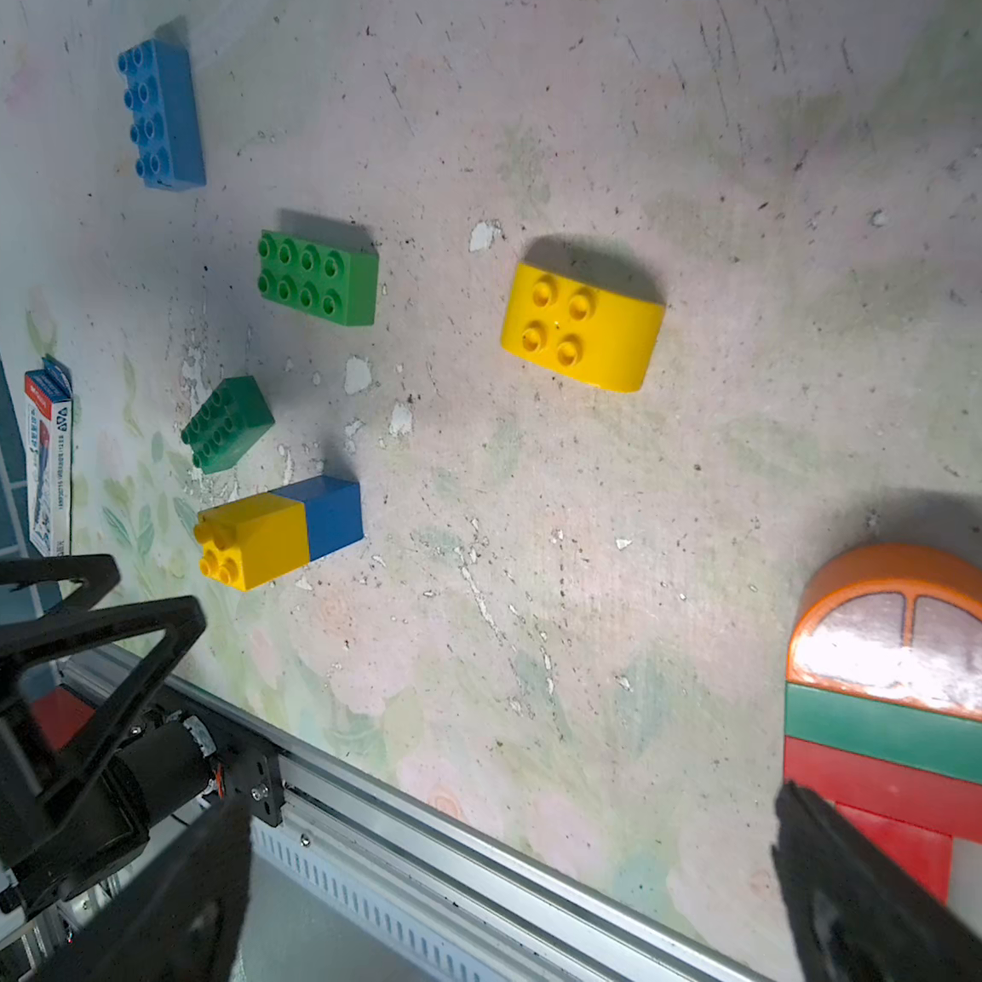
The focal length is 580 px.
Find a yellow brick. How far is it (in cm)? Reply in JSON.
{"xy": [573, 327], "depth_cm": 21.5}
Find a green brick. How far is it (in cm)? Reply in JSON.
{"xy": [312, 277], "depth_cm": 28.0}
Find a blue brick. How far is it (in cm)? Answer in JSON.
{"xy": [159, 96], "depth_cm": 31.4}
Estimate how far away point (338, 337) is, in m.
0.31
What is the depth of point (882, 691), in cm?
17.6
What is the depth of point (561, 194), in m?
0.23
